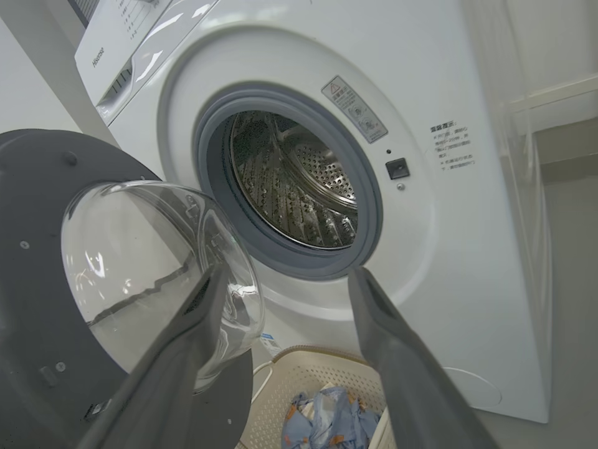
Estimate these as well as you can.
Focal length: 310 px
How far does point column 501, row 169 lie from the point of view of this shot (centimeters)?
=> ~27.8cm
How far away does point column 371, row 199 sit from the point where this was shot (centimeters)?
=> ~37.4cm
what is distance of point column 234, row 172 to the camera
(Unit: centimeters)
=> ~55.3cm
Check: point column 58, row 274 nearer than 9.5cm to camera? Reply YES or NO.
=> NO
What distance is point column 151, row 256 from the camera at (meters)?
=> ~0.289m
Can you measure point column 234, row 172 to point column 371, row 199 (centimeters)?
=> ~28.0cm
